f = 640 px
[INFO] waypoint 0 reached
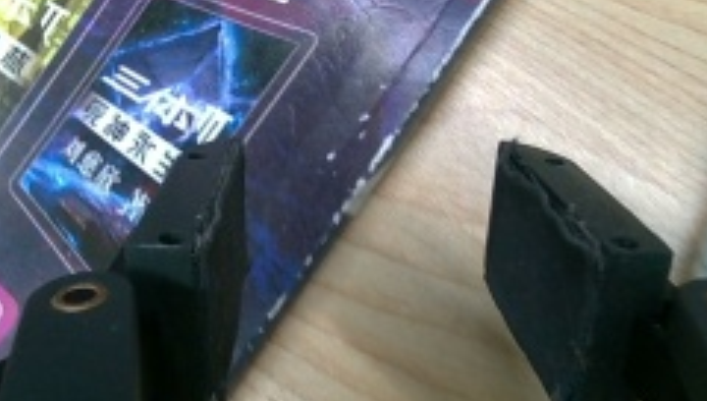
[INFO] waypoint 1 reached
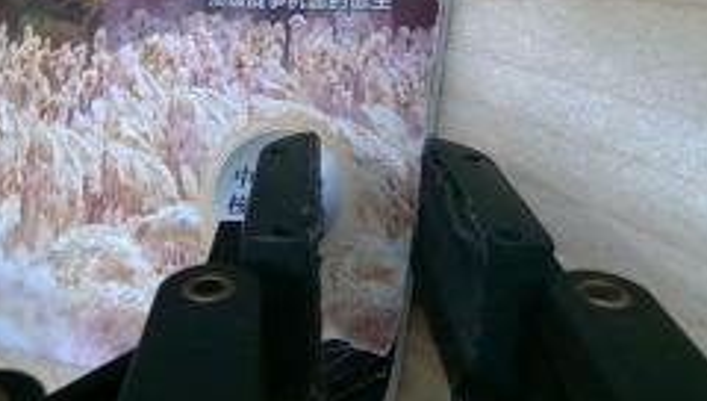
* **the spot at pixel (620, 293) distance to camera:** 0.073 m
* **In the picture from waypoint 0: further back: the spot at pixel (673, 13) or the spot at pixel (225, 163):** The spot at pixel (673, 13)
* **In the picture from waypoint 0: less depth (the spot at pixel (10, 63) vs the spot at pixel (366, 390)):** The spot at pixel (366, 390)
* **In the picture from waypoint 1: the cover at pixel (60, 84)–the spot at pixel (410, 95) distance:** 0.068 m
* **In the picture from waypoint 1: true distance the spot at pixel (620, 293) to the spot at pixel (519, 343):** 0.013 m
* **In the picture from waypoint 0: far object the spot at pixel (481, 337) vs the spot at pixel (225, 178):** The spot at pixel (481, 337)
